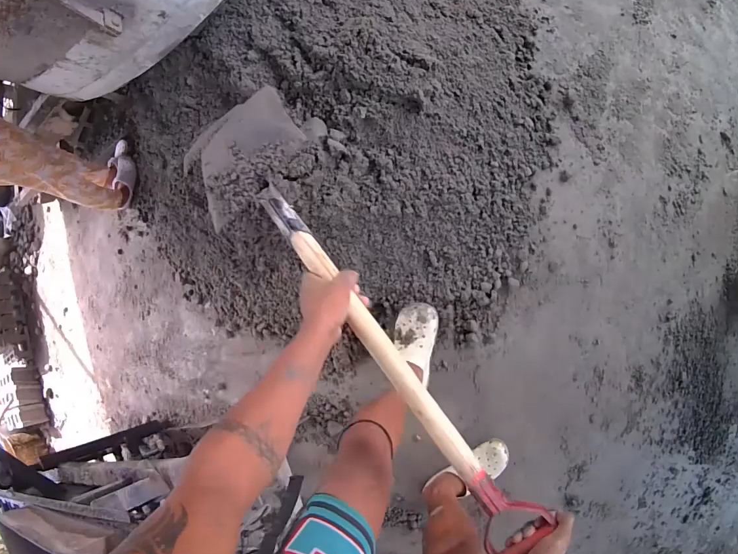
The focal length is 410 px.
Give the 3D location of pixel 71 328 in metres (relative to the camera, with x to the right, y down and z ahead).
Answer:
(-1.693, 0.319, 1.866)

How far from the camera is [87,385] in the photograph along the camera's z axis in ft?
6.057

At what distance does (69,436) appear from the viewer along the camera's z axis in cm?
198.3

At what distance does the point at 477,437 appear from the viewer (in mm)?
1202

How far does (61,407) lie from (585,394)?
2.824 meters

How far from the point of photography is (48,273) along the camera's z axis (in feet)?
6.668

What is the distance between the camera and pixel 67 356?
6.366ft

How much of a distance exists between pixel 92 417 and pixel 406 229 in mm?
2108

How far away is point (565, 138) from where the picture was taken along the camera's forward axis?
1.076m

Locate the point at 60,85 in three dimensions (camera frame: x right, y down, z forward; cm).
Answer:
(-82.4, -54.1, 78.5)

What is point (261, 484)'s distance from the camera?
0.397 m

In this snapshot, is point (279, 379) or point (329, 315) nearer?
point (279, 379)

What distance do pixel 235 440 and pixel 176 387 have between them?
1.408m

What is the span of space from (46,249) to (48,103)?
4.433 feet

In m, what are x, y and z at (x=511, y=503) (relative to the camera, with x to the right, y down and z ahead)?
(0.232, 0.334, 0.517)

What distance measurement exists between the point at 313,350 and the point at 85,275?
6.456 feet

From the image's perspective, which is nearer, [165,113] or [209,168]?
[209,168]

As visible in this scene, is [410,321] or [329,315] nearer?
[329,315]

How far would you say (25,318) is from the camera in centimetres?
212.3

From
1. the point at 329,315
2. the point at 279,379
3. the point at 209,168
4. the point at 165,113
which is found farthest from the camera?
the point at 165,113

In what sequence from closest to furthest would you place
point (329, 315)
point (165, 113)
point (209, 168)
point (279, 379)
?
point (279, 379)
point (329, 315)
point (209, 168)
point (165, 113)

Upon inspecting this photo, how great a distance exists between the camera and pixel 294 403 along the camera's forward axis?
466 millimetres

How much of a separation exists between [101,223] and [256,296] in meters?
1.120
